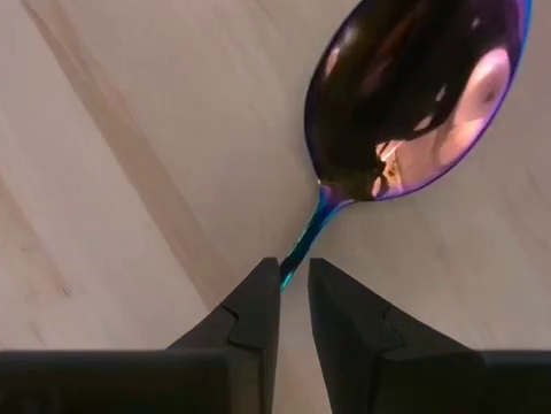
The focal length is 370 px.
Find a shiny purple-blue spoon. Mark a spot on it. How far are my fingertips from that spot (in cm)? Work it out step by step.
Where the fingertips would meet: at (299, 272), depth ~ 10.9 cm
Shiny purple-blue spoon: at (416, 105), depth ~ 8.9 cm
Ahead = object depth - fingertip depth = 8.9 - 10.9 = -2.0 cm
Right of the fingertips ~ 2.6 cm
Down from the fingertips ~ -4.3 cm
Total distance = sqrt(ahead**2 + right**2 + down**2) = sqrt((-2.0)**2 + 2.6**2 + (-4.3)**2) = 5.4 cm
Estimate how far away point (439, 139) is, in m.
0.091
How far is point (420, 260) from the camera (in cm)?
10.5
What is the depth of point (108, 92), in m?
0.116
